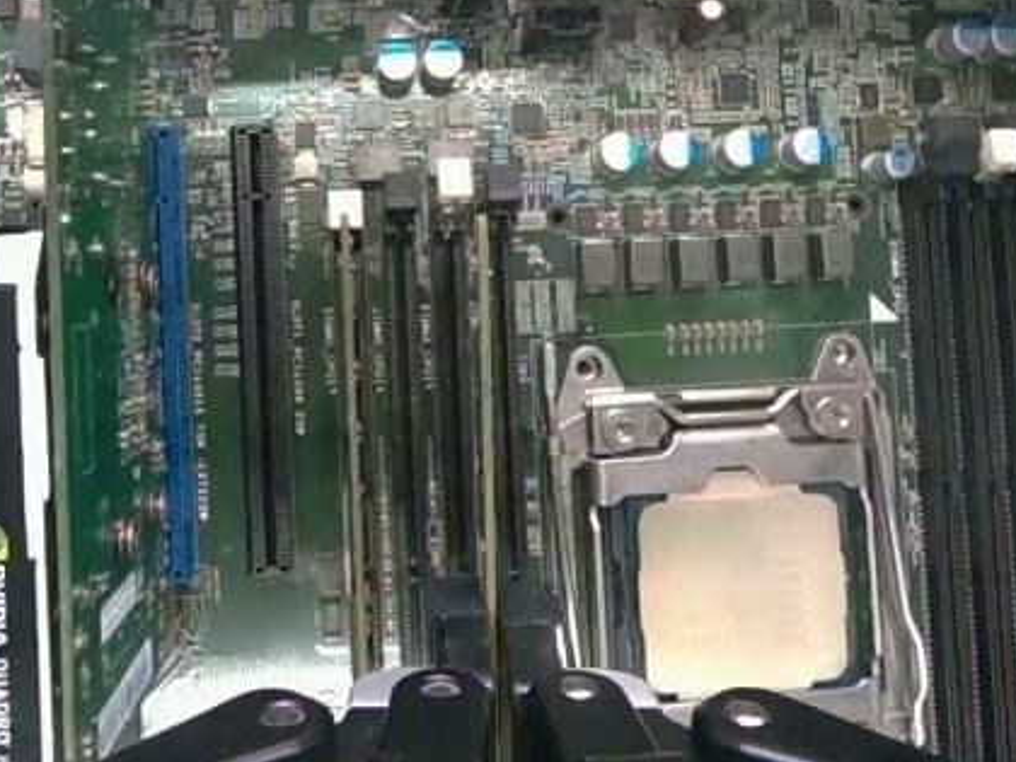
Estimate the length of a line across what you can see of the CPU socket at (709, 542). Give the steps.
Real span ≈ 7.4 cm
Edge pixels: (555, 550), (903, 534)
Apparent span = √((903 − 555)² + (550 − 534)²) = 348 px
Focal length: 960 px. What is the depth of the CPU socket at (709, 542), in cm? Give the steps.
Depth = focal length × real span / apparent span = 960 × 7.4 / 348 = 20.4 cm
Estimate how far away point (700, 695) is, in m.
0.194
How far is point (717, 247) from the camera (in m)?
0.204
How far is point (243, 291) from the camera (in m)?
0.197
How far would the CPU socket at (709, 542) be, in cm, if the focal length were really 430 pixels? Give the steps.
Depth = focal length × real span / apparent span = 430 × 7.4 / 348 = 9.1 cm
